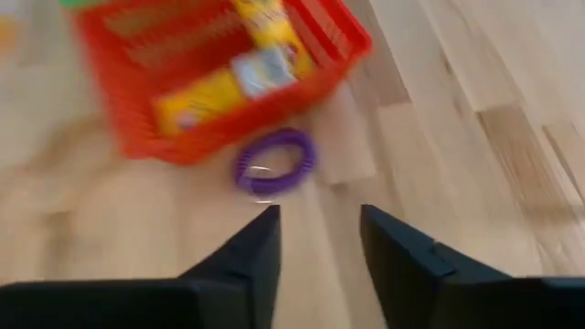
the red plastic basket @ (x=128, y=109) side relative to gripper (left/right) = left
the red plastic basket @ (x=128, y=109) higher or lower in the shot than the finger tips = higher
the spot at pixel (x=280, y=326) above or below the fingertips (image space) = below
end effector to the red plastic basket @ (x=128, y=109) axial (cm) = 7.9
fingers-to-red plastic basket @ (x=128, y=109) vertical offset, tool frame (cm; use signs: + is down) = -2.5
